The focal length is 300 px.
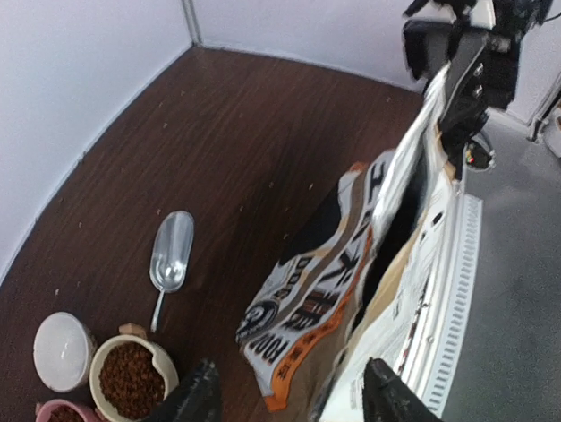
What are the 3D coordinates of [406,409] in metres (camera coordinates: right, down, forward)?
(0.031, 0.049, 0.059)

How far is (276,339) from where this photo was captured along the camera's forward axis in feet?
0.65

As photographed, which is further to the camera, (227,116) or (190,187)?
(227,116)

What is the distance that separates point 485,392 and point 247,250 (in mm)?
433

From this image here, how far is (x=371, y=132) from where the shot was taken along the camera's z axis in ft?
1.89

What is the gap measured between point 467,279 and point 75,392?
0.66 metres

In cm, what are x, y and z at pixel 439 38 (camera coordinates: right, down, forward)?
(12.6, -13.8, 19.1)

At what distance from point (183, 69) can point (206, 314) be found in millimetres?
647

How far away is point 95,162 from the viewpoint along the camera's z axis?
58.6 cm

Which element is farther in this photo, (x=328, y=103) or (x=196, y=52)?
(x=196, y=52)

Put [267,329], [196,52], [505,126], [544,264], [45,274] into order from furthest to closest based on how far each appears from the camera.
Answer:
[196,52]
[505,126]
[45,274]
[544,264]
[267,329]

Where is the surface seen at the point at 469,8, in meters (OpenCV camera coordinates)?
(0.173, -0.190, 0.198)

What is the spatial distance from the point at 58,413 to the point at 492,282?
710 millimetres

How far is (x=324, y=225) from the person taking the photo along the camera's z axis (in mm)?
316

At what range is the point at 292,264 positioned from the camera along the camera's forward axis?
0.32 meters

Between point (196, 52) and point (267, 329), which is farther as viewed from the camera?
point (196, 52)

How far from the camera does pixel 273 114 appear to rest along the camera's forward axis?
0.61m

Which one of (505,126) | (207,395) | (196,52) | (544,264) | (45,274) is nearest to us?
(207,395)

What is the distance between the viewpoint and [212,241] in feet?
1.55

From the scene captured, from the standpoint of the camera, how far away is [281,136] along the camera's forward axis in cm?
57.8

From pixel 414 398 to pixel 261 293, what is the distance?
25.3 centimetres

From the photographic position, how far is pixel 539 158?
0.53 metres

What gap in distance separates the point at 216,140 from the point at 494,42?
20.03 inches
